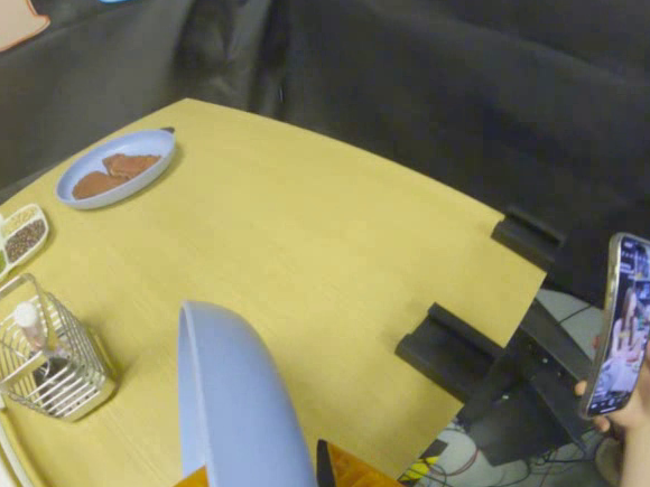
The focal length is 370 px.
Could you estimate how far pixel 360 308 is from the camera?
0.351 meters

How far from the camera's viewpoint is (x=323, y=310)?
349 millimetres

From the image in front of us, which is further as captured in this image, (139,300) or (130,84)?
(130,84)

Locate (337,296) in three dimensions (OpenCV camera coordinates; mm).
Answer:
(13, 59, 361)

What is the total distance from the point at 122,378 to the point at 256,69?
0.967 metres

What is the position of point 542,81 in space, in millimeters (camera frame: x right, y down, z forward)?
(458, -418, 595)

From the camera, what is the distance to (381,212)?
0.446m

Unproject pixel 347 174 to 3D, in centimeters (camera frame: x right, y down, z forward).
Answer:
(3.2, -11.1, 49.9)

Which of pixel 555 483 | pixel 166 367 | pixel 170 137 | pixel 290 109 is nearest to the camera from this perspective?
pixel 166 367

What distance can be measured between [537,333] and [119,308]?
0.665m

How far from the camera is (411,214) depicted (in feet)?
1.454

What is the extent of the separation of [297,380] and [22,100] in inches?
34.93

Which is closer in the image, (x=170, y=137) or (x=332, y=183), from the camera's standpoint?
(x=332, y=183)

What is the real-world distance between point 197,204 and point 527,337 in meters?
0.605

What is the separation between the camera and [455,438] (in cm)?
76.5

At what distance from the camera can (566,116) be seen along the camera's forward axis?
60.9 cm

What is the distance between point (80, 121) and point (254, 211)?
639 millimetres

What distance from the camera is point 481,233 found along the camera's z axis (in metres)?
0.425

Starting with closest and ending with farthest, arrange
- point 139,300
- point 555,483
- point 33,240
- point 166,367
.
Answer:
point 166,367 < point 139,300 < point 33,240 < point 555,483

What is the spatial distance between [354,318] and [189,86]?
2.822 feet

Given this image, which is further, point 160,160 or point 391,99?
point 391,99

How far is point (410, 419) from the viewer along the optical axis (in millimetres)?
272

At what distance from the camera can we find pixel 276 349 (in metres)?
0.319
